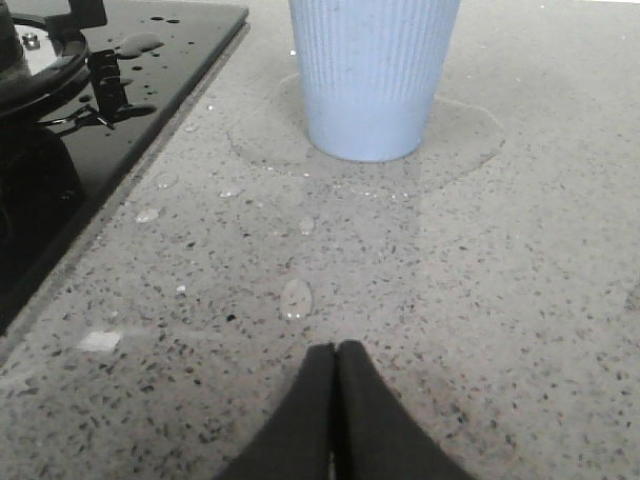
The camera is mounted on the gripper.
Question: How should the TCP move, along its own three axes, to reach the light-blue cup (m)? Answer in a sentence.
Answer: The displacement from the fingertips to the light-blue cup in the end-effector frame is 0.013 m to the right, 0.068 m up and 0.117 m forward.

